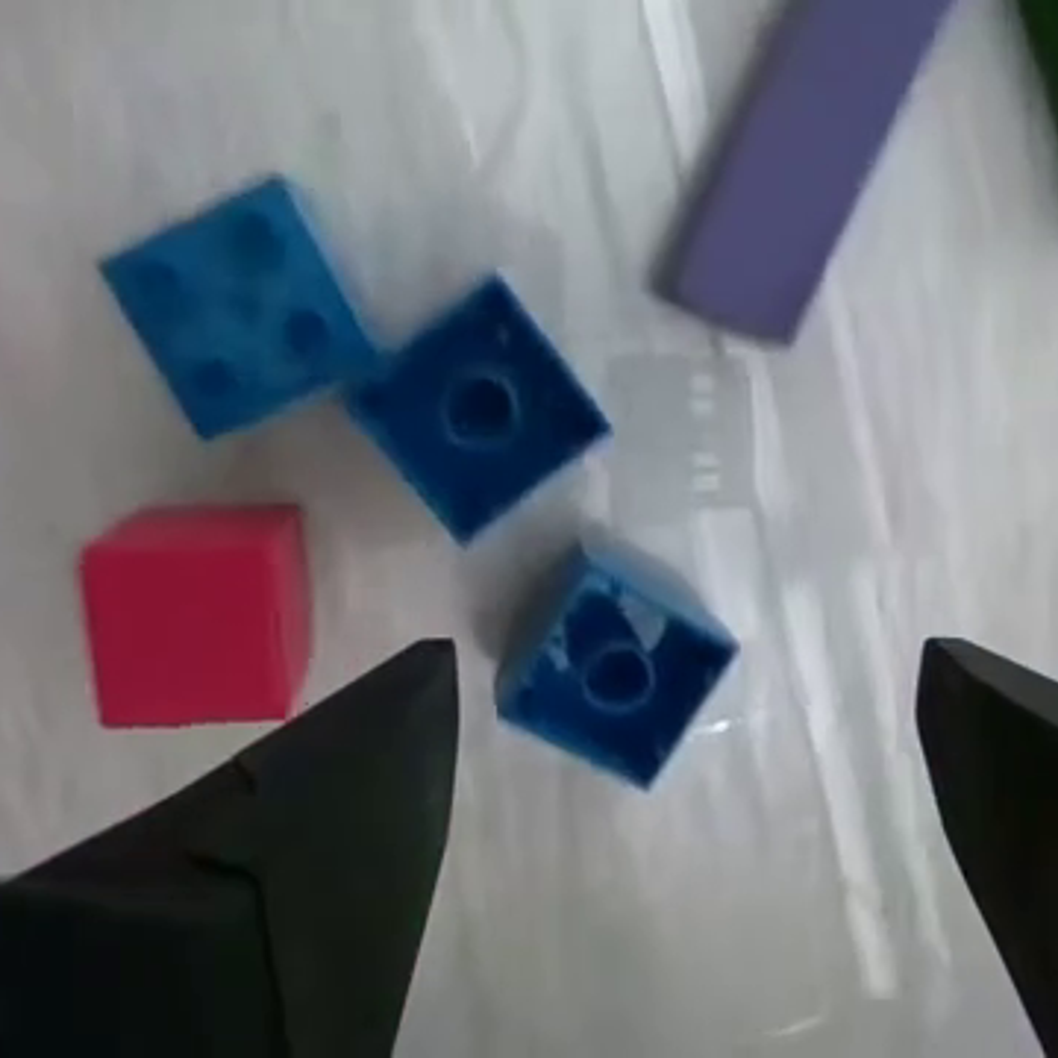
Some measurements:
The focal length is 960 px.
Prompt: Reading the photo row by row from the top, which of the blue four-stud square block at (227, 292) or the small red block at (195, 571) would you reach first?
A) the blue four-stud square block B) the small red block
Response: A

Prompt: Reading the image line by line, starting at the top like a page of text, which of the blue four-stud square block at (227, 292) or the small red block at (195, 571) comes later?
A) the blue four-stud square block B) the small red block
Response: B

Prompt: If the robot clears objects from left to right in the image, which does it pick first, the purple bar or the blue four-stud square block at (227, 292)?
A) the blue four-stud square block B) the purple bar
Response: A

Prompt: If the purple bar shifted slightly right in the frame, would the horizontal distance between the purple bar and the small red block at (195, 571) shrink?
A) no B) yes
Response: A

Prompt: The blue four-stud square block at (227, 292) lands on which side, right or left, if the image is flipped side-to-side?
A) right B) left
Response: A

